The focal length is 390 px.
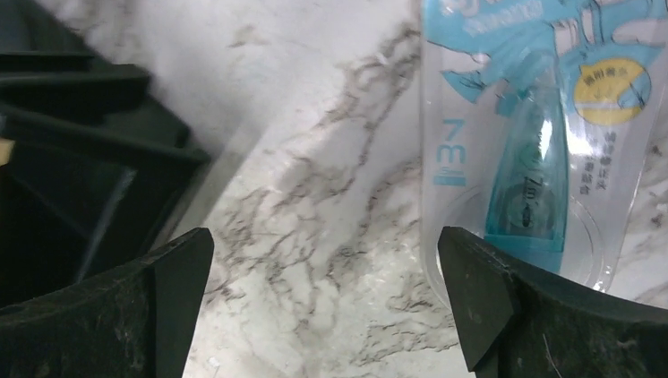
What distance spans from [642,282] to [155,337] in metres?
0.171

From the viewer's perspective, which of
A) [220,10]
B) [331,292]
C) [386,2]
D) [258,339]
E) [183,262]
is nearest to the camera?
[183,262]

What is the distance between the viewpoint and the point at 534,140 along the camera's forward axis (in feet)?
0.446

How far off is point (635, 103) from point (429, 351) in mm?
133

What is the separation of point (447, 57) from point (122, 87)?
5.25 inches

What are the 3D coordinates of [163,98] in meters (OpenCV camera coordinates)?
(-0.080, -0.042, 0.184)

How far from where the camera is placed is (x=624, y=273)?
145 millimetres

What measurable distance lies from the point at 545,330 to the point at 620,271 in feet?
0.325

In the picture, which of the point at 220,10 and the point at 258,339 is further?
the point at 258,339

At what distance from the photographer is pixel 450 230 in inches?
5.60

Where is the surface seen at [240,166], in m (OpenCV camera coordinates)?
(-0.044, -0.011, 0.183)

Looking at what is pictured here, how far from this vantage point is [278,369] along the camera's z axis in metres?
0.216

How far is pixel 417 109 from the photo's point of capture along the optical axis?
15.1cm

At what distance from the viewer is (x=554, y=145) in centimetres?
13.5

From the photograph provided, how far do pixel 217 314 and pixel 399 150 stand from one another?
0.455 feet

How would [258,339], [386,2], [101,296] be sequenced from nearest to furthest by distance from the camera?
[101,296]
[386,2]
[258,339]

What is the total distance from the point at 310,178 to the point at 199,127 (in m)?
0.059

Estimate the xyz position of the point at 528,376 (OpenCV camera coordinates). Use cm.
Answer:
(4.2, 4.1, 8.2)

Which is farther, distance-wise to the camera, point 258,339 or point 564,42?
point 258,339

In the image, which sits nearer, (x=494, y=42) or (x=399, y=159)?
(x=494, y=42)

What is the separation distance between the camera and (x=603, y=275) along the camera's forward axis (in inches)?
5.77

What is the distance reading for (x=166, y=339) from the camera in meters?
0.110

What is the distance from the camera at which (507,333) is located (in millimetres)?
93
